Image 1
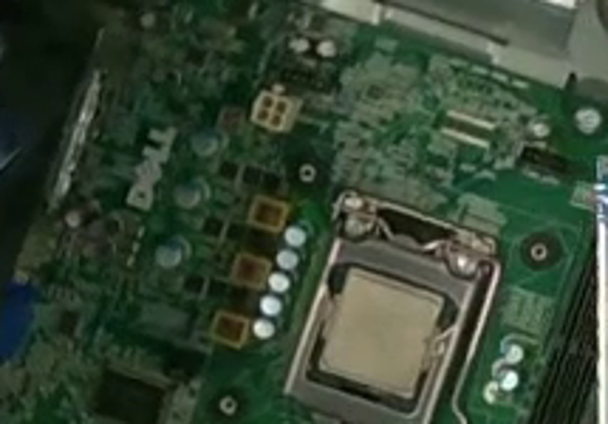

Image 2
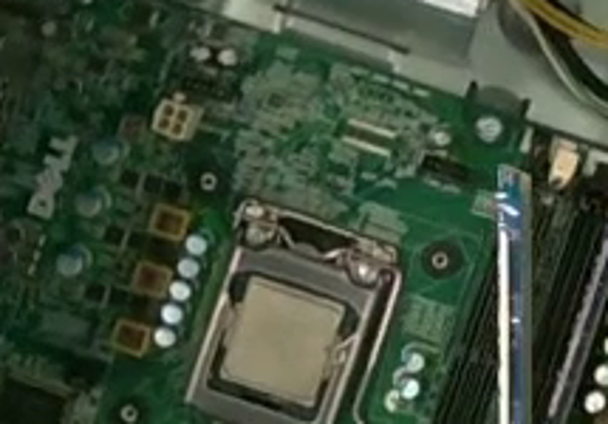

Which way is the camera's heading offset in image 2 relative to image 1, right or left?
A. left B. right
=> B
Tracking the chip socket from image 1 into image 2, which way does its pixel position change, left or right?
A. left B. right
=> A
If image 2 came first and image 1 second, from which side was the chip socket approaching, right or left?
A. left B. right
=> A
